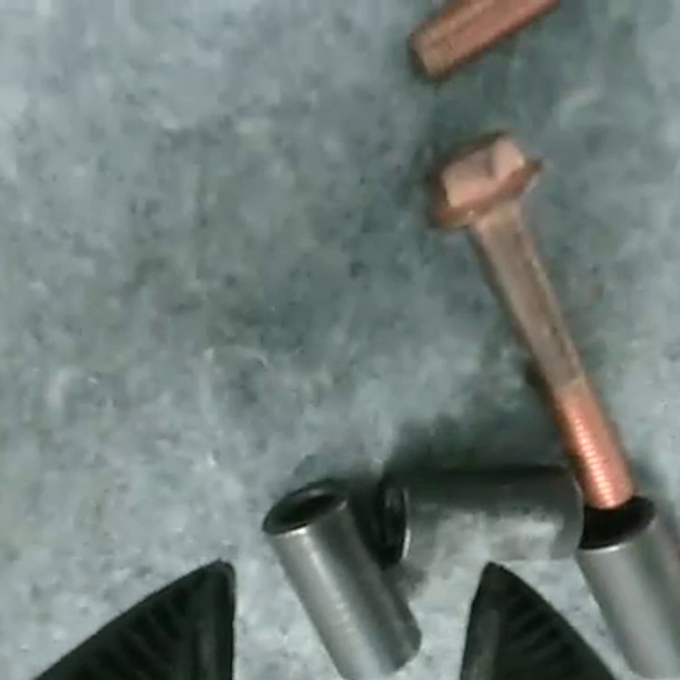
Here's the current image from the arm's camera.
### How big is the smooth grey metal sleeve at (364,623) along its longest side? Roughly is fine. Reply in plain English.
The true length of the smooth grey metal sleeve at (364,623), not its pixel size, is 0.04 meters.

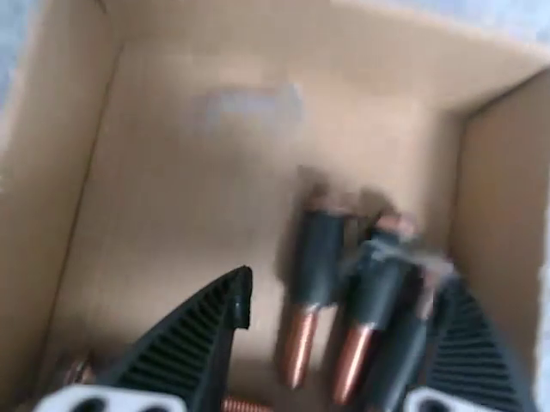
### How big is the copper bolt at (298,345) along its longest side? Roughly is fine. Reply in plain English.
The true length of the copper bolt at (298,345), not its pixel size, is 0.03 meters.

